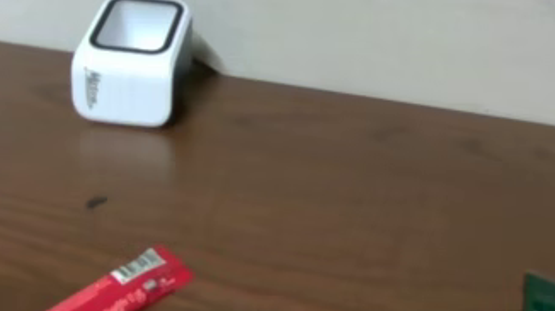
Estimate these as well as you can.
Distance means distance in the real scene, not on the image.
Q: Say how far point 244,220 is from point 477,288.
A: ~17.0 cm.
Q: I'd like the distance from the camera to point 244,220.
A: ~40.8 cm.
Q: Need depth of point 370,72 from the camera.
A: ~60.5 cm.
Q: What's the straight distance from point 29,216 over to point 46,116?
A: ~15.6 cm.
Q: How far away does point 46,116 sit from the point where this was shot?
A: ~52.7 cm.
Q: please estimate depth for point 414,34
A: ~57.5 cm.
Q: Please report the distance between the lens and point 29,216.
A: ~39.8 cm.
